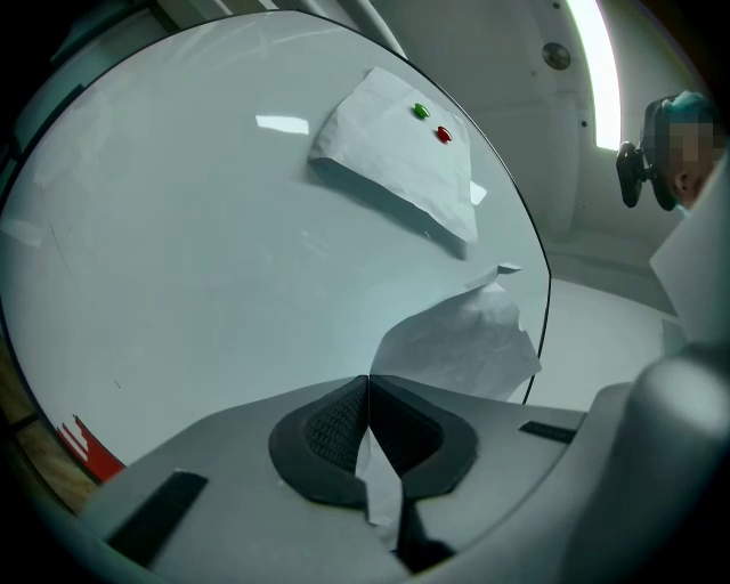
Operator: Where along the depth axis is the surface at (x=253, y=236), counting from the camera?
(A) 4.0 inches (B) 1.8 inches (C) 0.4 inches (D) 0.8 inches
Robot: A
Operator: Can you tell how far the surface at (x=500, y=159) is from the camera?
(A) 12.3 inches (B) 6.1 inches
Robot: A
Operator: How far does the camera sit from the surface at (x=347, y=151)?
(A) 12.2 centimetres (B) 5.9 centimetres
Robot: A
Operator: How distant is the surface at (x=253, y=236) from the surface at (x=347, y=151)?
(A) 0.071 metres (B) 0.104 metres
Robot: B
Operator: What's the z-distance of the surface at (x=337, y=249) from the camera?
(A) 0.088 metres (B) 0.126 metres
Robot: B
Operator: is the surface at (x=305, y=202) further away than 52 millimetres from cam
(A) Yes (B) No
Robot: A
